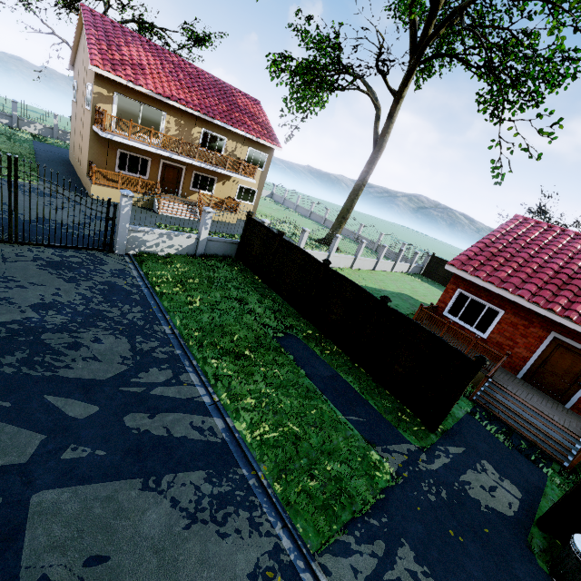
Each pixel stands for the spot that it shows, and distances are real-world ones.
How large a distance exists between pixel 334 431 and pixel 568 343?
33.0 feet

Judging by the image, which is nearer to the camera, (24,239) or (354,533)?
(354,533)

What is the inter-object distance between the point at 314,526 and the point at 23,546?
4123 mm

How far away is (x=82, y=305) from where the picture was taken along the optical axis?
8180mm

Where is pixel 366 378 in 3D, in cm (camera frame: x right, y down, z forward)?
(248, 286, 950)

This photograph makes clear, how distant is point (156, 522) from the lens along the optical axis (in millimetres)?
4340

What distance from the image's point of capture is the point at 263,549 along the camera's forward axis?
4.50 m

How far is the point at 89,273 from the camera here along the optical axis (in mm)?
9766

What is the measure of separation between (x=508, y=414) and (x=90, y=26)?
1113 inches

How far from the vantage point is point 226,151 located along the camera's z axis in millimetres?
22625

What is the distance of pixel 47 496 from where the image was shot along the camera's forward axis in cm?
418

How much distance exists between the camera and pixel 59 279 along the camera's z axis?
8922 millimetres

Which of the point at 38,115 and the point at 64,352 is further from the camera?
the point at 38,115

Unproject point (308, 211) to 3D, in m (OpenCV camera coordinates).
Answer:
(2.64, -11.71, 43.31)

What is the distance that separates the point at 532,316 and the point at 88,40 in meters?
26.3

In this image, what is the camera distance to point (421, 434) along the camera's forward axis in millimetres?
7863

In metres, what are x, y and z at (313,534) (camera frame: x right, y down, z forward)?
(0.39, 4.14, 4.93)

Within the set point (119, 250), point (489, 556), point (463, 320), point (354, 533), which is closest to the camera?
point (354, 533)

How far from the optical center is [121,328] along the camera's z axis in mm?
7895

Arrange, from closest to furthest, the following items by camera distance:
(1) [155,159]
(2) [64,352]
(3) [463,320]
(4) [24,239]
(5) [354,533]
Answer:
1. (5) [354,533]
2. (2) [64,352]
3. (4) [24,239]
4. (3) [463,320]
5. (1) [155,159]

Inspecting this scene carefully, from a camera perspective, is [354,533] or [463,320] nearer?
[354,533]

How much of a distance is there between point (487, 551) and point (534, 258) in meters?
11.9

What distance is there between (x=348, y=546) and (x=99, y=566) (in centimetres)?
370
